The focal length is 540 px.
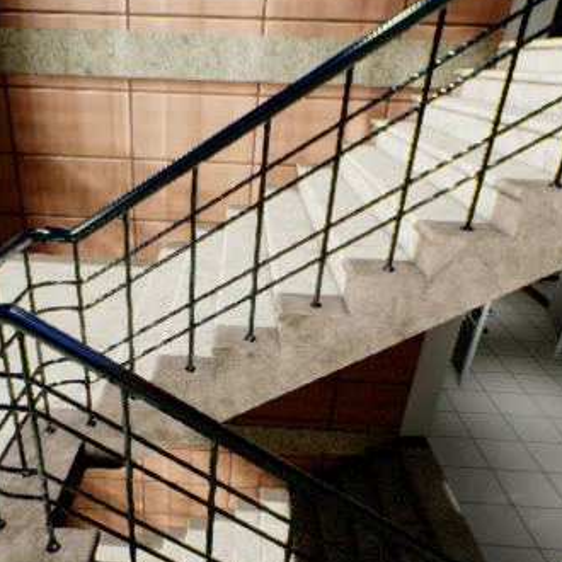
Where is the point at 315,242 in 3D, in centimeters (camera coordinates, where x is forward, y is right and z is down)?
(332, 18, -19)

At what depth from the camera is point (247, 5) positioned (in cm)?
441

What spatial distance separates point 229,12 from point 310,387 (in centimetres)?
330

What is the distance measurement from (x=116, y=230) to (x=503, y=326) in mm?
6318

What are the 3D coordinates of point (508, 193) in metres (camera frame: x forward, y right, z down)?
(2.29, 0.83, -0.30)

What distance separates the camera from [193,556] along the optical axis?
550cm

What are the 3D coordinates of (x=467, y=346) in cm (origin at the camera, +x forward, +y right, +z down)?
(684, 217, 84)

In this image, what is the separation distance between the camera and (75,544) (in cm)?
183

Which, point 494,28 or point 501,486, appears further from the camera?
point 501,486

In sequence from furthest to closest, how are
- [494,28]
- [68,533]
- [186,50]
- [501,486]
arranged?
[501,486] → [186,50] → [494,28] → [68,533]

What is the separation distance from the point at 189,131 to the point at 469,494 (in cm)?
401

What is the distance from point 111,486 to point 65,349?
16.6 ft

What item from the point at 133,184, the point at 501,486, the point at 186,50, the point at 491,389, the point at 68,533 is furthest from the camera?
the point at 491,389

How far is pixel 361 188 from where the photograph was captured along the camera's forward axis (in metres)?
3.65

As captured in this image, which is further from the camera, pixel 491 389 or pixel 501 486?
pixel 491 389

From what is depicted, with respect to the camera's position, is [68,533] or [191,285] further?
[191,285]

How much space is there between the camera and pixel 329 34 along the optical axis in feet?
14.8

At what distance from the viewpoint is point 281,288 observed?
2.57 meters

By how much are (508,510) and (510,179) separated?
3620 mm

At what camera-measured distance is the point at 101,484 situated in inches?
229

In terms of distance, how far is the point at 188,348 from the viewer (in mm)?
2674

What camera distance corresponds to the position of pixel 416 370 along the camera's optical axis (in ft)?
18.1

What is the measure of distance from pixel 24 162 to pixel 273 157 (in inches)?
82.4
